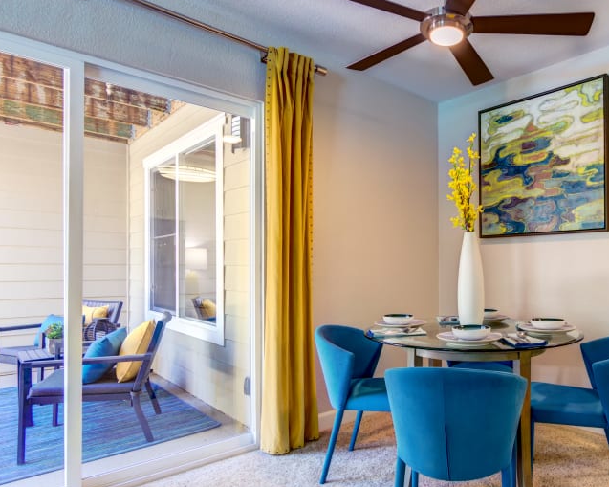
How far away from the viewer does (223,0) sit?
2564 millimetres

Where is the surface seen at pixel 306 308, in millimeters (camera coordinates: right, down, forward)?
(20, 419, 2712)

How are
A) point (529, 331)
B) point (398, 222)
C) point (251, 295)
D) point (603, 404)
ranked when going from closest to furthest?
point (603, 404)
point (529, 331)
point (251, 295)
point (398, 222)

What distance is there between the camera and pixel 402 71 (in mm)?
3294

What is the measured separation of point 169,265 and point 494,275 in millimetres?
2656

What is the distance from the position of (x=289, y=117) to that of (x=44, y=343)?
7.16 feet

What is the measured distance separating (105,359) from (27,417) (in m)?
0.71

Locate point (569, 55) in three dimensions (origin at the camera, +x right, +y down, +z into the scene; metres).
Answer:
(1.81, -1.27, 3.00)

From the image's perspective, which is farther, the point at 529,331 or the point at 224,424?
the point at 224,424

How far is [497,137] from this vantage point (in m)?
3.40

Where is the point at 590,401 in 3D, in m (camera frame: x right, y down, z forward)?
(1.35, 0.74, 1.89)

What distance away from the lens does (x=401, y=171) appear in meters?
3.55

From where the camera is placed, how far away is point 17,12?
2059mm

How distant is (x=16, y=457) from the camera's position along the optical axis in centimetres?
246

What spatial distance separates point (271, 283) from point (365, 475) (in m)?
1.19

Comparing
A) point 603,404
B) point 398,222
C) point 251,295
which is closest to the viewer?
point 603,404

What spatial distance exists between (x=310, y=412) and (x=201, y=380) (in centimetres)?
99

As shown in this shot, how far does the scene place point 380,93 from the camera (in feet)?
11.3

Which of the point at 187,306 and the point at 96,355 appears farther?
the point at 187,306

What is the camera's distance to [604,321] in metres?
2.73

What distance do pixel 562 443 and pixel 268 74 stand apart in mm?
2918

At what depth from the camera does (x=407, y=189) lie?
3591 mm

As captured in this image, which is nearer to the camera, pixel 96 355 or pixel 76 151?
pixel 76 151
